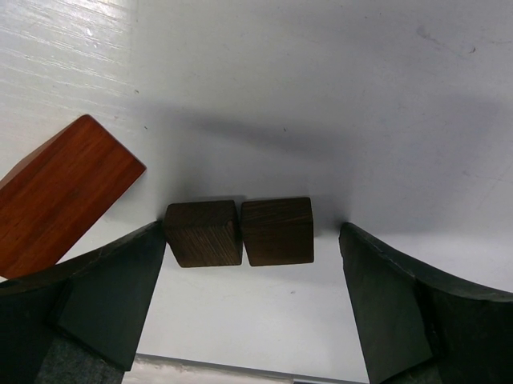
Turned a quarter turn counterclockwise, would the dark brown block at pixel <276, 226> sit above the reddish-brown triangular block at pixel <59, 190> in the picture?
yes

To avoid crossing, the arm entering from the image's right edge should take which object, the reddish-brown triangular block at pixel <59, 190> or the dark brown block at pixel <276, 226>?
the dark brown block

